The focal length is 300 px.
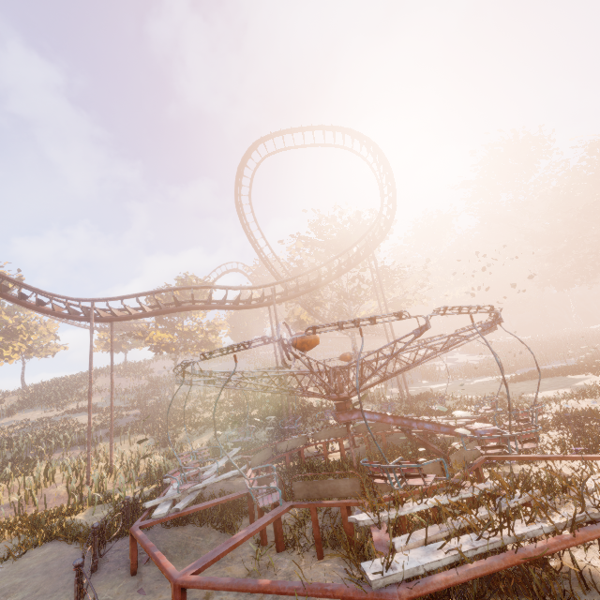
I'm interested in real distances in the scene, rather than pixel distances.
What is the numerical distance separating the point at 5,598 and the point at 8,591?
0.30 metres

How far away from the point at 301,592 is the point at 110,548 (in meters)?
6.70

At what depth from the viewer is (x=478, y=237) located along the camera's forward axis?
59.1 meters

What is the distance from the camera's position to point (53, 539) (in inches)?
350

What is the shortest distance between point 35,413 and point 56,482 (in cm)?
3108

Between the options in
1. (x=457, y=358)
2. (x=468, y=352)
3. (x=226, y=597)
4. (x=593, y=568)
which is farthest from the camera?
(x=468, y=352)

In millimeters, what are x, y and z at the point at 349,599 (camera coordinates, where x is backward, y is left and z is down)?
(-3506, -575, 3500)

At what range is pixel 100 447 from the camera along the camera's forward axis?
23.1m

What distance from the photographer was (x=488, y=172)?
59625mm

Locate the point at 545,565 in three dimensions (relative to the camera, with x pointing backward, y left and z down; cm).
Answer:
(-426, -348, 378)

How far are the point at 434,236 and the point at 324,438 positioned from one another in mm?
56345

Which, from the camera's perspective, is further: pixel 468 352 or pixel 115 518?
pixel 468 352

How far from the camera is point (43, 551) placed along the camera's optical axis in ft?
27.1

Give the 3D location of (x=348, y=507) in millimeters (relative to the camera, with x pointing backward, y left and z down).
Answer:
(-6039, -972, 4180)

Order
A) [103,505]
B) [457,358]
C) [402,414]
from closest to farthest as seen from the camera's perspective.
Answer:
[103,505] → [402,414] → [457,358]

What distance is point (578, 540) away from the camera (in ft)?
12.4

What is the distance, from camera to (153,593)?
5.77m

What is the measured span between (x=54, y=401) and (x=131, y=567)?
47.7 m

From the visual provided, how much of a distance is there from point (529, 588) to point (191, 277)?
39.2 m

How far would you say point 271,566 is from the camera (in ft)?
20.1

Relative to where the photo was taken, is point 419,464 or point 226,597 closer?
point 419,464

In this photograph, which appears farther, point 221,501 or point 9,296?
point 9,296

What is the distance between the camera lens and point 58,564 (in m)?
7.42
